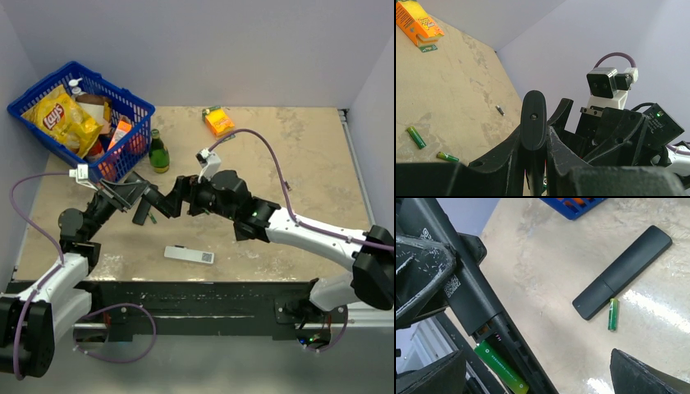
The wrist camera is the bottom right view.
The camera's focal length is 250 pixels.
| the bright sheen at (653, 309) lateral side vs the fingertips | right |
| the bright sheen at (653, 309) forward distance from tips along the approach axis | 134mm |
